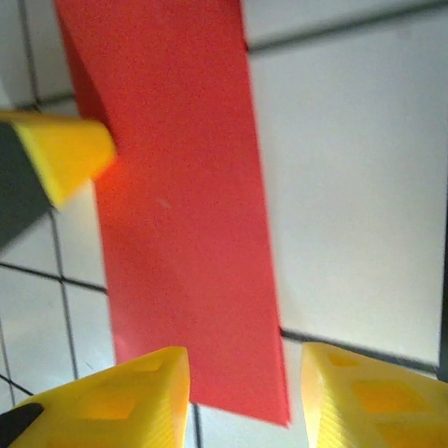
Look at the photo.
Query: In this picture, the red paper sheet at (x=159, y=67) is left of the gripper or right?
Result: left
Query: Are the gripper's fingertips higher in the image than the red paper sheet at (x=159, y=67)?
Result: no
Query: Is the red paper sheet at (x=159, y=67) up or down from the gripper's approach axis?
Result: up
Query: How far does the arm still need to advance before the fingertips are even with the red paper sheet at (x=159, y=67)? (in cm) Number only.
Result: 9.2
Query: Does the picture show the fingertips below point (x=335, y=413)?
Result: no
